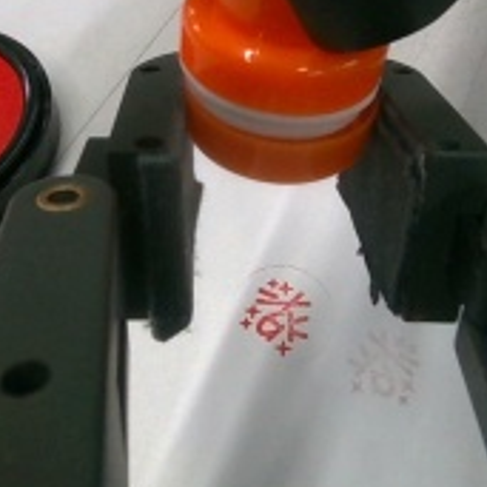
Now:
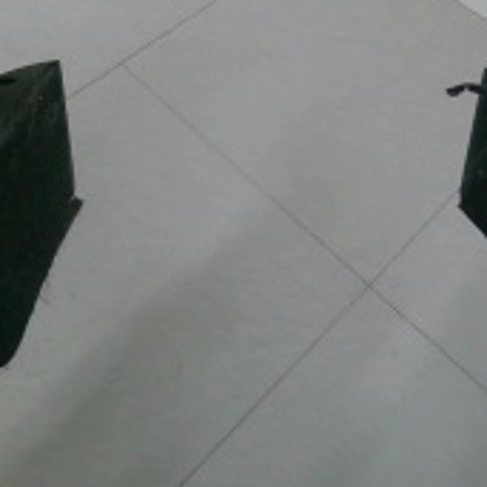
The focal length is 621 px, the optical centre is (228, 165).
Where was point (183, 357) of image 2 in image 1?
out of view
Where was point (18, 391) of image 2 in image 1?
out of view
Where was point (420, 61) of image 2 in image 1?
out of view
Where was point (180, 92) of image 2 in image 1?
out of view
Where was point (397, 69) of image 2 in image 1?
out of view
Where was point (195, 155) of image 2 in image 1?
out of view
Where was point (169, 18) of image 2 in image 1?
out of view
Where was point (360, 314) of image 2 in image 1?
out of view
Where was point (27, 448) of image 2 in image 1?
out of view
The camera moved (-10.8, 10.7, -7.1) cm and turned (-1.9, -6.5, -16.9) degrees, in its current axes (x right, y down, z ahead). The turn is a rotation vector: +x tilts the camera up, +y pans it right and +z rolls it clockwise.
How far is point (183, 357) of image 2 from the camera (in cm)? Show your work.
In image 1: out of view, so can't triangulate
Depth by eye ≈ 13.5 cm
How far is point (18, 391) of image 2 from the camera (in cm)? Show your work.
In image 1: out of view, so can't triangulate
Depth by eye ≈ 13.0 cm
